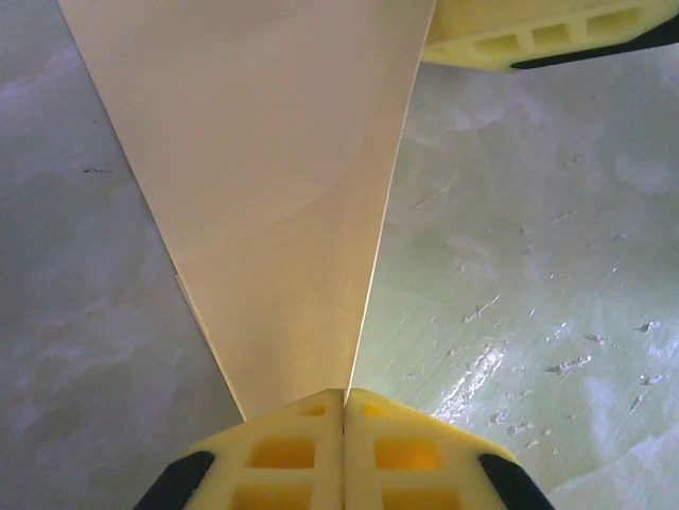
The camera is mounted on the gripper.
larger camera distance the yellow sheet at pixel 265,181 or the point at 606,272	point at 606,272
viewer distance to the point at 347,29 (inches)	5.5
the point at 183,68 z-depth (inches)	4.9
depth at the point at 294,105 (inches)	5.1
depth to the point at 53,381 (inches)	3.9
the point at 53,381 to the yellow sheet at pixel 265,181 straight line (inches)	2.9
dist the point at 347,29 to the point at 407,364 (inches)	4.3
